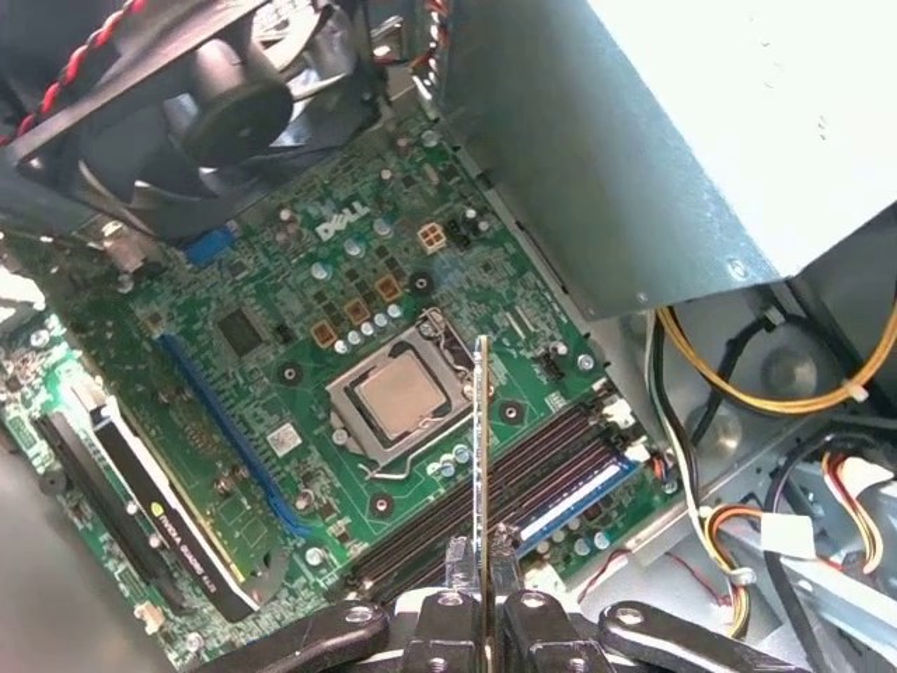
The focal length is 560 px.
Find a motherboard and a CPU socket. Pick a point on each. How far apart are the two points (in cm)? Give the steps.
Motherboard: pixel (241, 405), depth: about 26.0 cm
CPU socket: pixel (400, 398), depth: about 25.9 cm
Difference across the image: about 7.5 cm
Depth difference = 26.0 - 25.9 = 0.1 cm
Straight-line distance = sqrt(difference across the image^2 + depth difference^2) = sqrt(7.5^2 + 0.1^2) = 7.5 cm
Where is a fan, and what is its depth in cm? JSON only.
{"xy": [216, 98], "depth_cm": 15.0}
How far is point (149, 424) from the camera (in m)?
0.193
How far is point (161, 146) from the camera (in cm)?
16.3
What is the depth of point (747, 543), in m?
0.226
